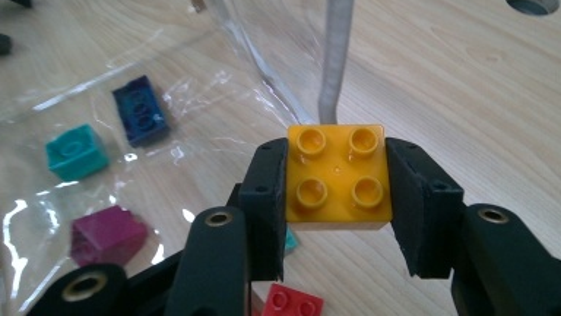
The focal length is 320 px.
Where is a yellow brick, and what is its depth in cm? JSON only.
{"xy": [336, 170], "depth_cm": 10.1}
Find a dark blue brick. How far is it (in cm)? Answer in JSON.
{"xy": [142, 119], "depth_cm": 25.4}
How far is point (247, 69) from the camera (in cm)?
29.1
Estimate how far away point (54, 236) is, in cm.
22.3
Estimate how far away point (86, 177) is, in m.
0.245
